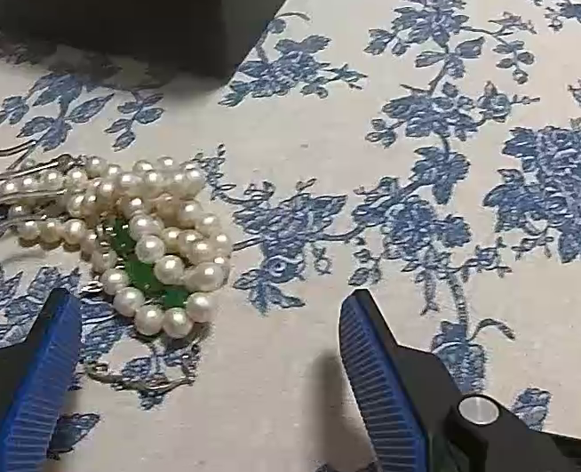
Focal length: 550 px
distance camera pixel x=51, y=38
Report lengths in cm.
21.7 cm
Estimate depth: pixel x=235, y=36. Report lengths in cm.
19.4 cm
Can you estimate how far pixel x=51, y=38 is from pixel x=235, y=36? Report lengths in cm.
9.1 cm
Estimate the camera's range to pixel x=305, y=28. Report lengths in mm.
225 mm
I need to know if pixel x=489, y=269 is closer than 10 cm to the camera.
nope
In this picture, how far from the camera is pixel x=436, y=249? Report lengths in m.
0.160 m
